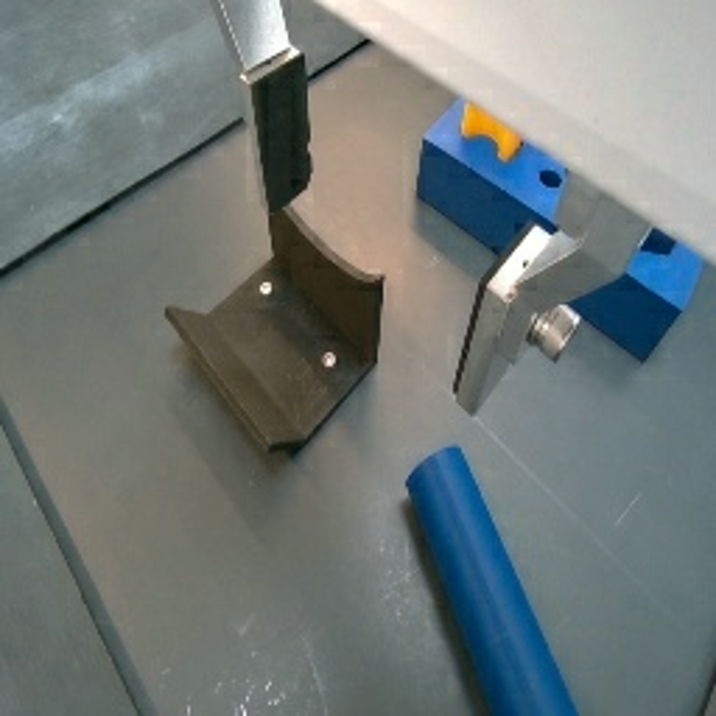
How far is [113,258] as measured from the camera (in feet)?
1.275

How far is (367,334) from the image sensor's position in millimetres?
320

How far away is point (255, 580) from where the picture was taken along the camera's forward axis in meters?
0.272

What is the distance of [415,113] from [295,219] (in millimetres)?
239

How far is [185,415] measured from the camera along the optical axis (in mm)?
322

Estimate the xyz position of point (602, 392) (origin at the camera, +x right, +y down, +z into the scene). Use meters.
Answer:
(0.195, 0.020, 0.334)

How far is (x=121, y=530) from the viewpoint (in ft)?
0.933

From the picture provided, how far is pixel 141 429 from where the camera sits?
1.037 feet

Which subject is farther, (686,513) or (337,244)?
(337,244)

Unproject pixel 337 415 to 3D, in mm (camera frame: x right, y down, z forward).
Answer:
(-10, 32, 324)

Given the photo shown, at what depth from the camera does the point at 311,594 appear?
0.882 ft

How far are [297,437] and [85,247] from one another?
25.4cm

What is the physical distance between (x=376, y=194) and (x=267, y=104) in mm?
286

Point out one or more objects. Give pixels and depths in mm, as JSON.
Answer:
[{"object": "fixture", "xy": [283, 351], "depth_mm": 339}]

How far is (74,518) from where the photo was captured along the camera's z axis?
0.943 feet

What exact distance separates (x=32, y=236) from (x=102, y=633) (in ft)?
0.901

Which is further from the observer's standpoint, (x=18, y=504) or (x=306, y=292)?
(x=306, y=292)
